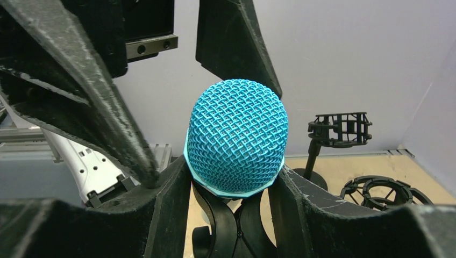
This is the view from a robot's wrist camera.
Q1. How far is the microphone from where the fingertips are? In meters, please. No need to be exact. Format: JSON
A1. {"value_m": 0.06}

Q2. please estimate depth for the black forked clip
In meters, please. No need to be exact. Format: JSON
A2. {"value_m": 0.11}

